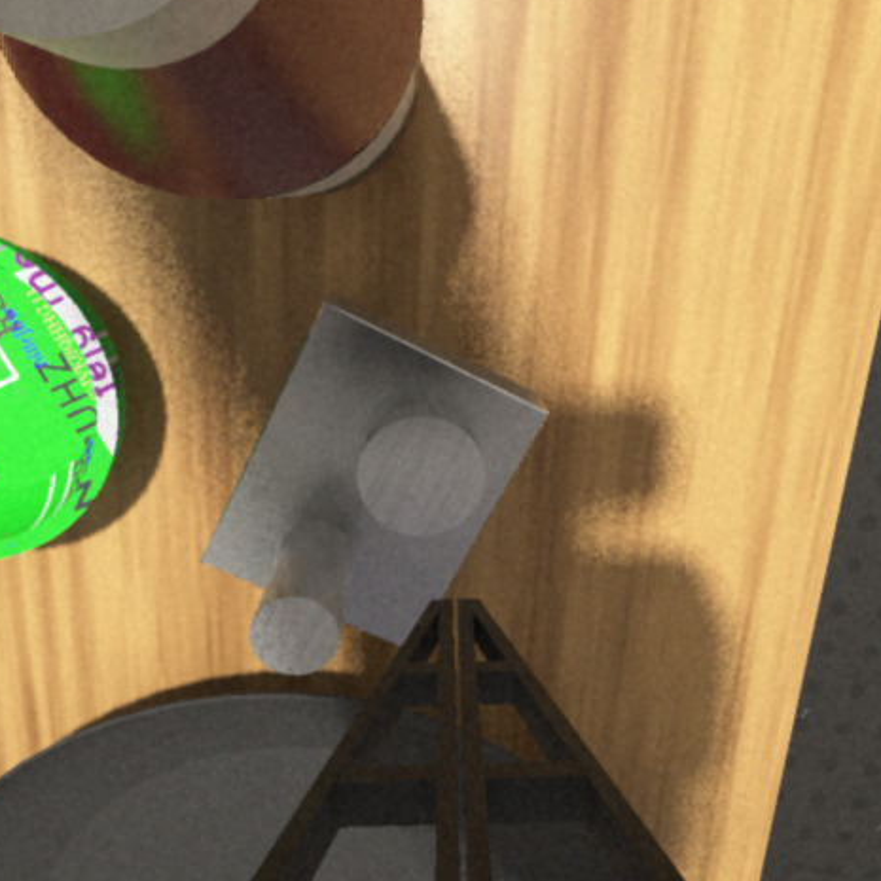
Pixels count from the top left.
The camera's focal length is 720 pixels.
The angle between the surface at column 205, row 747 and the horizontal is 20 deg.
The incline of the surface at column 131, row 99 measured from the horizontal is 64 deg.
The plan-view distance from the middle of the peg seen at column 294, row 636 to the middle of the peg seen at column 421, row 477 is 1.4 inches.
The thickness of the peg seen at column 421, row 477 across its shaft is 1.2 inches.
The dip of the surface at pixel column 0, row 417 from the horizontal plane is 0 deg.
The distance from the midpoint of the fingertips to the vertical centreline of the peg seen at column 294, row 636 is 1.6 inches.
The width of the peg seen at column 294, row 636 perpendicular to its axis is 0.7 inches.
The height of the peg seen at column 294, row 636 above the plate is 1.4 inches.
